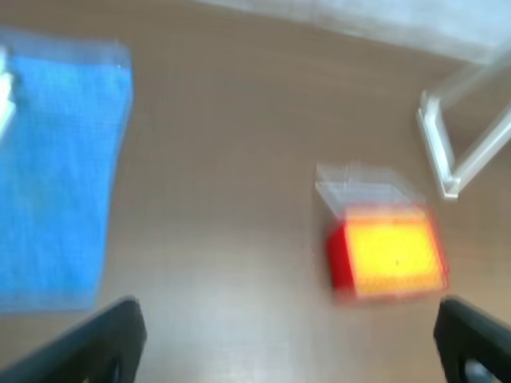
The lateral offset of the blue cloth at <27, 222> from the gripper fingertips is 26.9 cm to the left.
Ignoring sideways offset, the blue cloth at <27, 222> is ahead of the fingertips along the gripper's pointing direction by 20.7 cm.
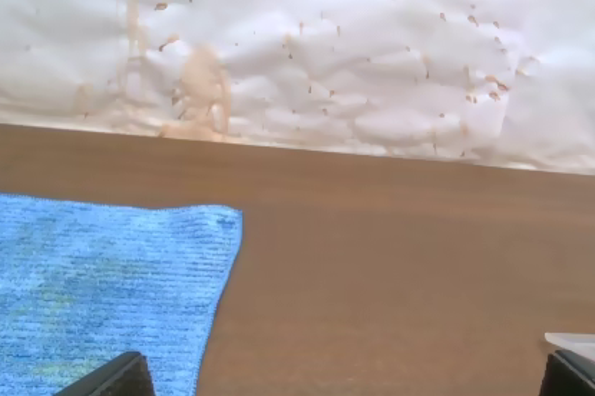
The lateral offset of the blue cloth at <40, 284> from the gripper fingertips is 22.9 cm to the left.
Ignoring sideways offset, the blue cloth is ahead of the fingertips along the gripper's pointing direction by 19.3 cm.
